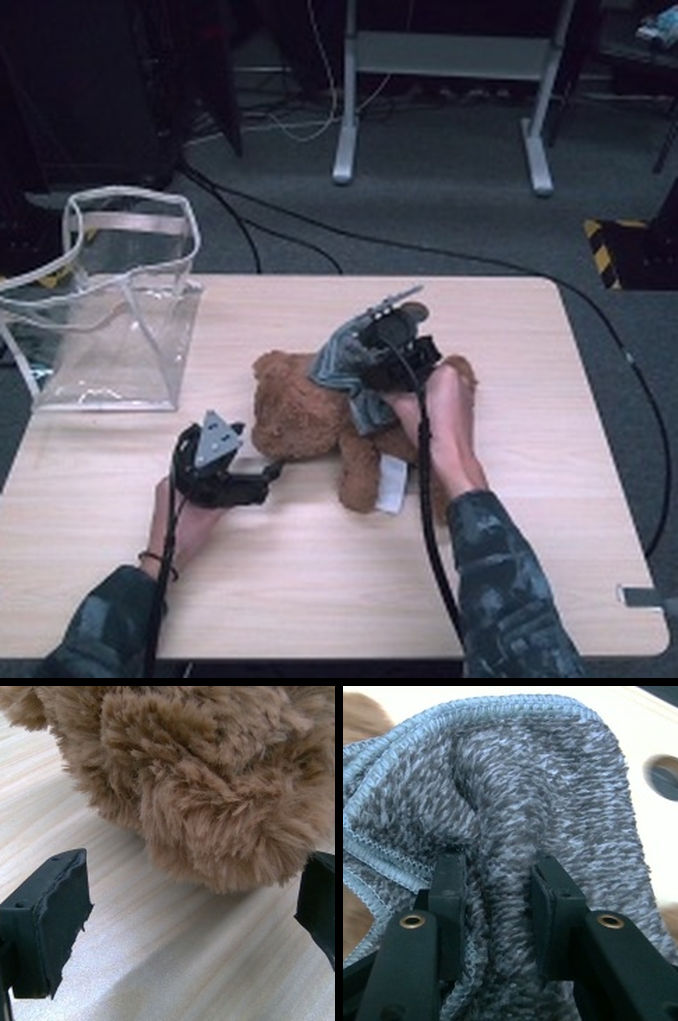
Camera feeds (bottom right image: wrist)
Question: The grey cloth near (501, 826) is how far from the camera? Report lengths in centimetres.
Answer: 10.4

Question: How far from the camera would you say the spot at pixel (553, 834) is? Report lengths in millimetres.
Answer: 117

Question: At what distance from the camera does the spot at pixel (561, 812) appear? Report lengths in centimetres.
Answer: 12.1

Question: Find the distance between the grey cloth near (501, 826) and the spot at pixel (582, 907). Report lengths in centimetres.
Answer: 4.0

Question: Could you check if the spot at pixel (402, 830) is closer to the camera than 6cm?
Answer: Nope

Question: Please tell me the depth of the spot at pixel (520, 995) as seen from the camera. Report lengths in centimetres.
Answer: 9.0

